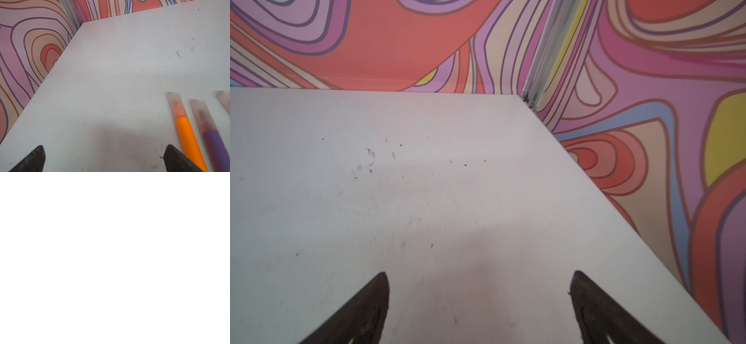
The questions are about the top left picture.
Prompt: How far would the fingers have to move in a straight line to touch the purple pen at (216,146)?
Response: Around 12.2 centimeters

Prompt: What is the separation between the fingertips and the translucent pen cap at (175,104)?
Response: Around 12.7 centimeters

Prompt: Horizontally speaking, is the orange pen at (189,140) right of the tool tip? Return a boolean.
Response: True

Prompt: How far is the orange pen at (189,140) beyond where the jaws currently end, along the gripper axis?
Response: Around 3.1 centimeters

